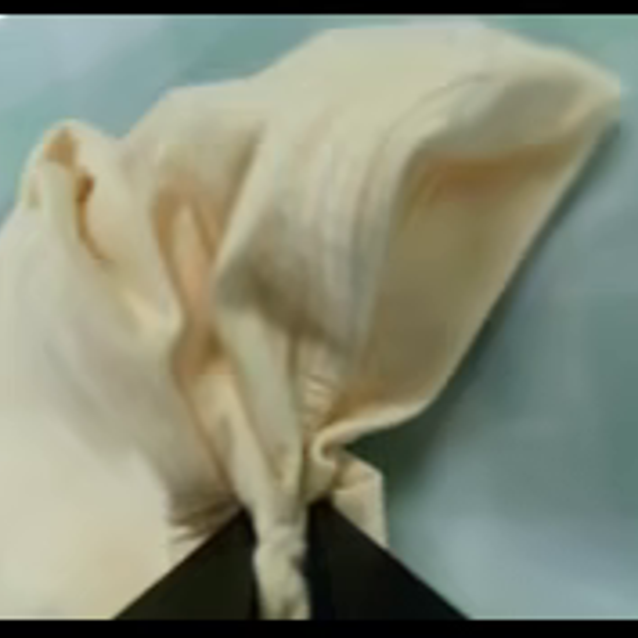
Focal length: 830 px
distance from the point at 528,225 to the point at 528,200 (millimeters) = 5
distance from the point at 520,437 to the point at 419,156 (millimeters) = 65
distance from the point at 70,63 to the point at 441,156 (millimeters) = 121
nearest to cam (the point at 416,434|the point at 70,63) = point at 416,434
